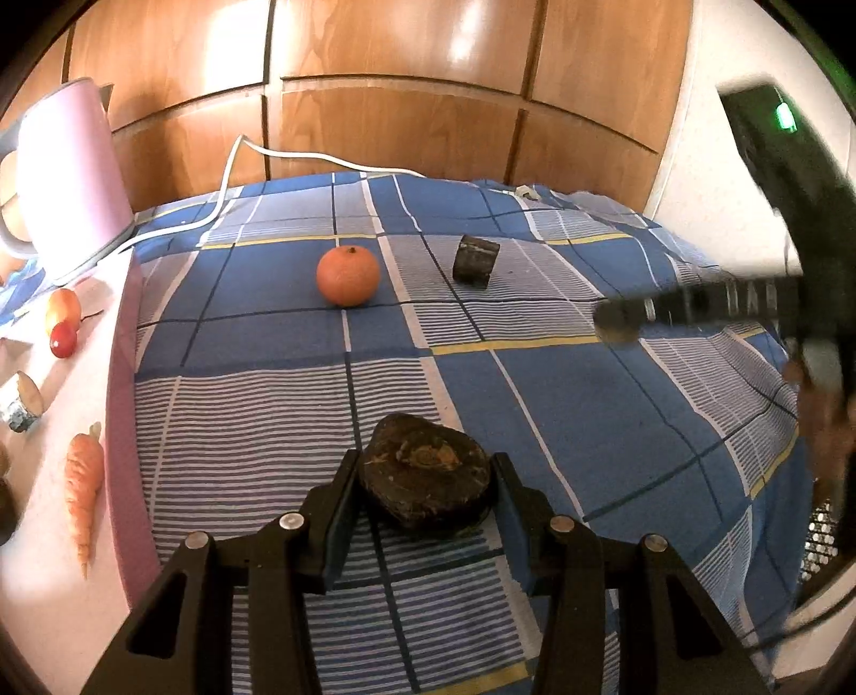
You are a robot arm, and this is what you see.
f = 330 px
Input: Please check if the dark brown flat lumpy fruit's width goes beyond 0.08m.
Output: no
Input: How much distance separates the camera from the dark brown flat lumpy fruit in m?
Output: I'd estimate 0.095m.
